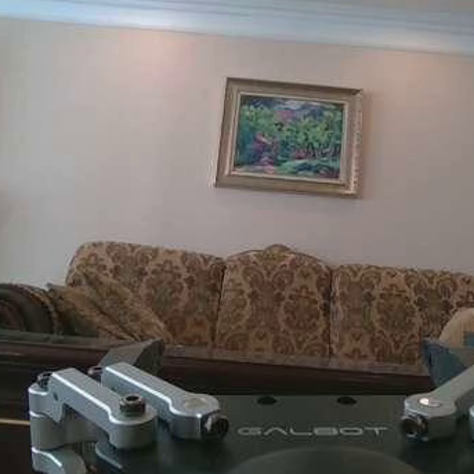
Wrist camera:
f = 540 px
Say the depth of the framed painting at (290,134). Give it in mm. approx. 3055mm
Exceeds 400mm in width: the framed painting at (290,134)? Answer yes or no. yes
